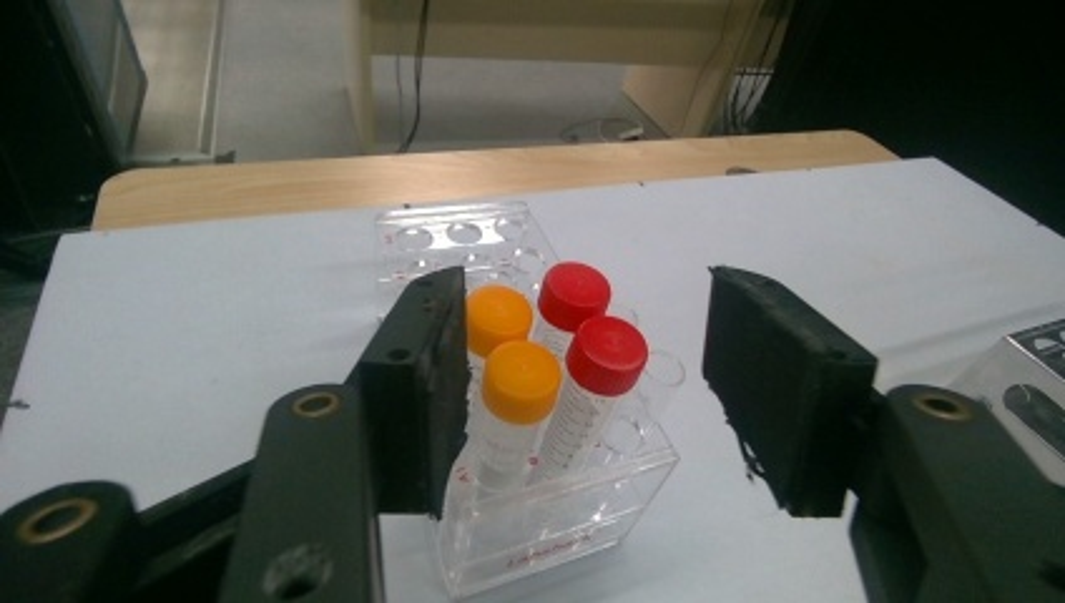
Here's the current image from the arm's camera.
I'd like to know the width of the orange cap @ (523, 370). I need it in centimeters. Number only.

2.0

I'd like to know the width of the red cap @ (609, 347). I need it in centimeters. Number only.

1.9

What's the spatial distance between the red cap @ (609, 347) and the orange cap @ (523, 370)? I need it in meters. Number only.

0.024

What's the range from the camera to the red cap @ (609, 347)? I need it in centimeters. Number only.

14.8

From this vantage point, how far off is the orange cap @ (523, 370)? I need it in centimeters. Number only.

14.4

